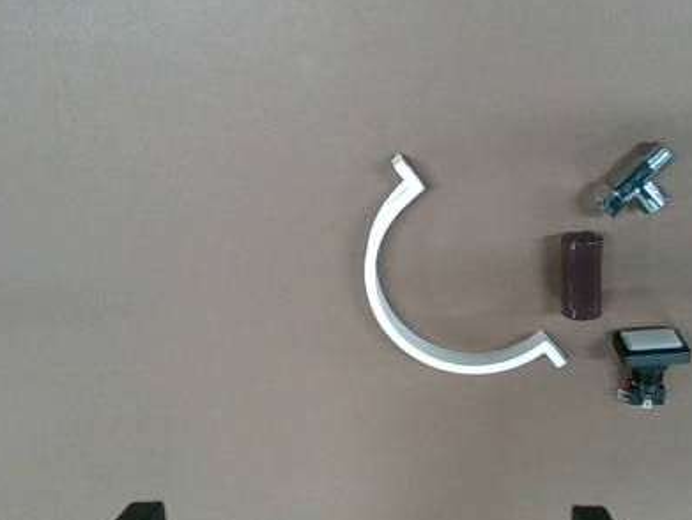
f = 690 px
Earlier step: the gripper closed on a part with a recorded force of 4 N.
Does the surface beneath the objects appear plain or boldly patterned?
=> The surface appears plain, without any bold pattern.
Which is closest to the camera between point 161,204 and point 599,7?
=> point 599,7
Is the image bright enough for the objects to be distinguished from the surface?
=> Yes, the lighting is sufficient for the objects to be distinguished clearly from the surface.
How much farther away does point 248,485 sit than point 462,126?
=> about 10.7 cm
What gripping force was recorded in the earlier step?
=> The recorded gripping force was 4 N.
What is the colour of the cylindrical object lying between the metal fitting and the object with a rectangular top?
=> The cylindrical object is dark reddish-brown.
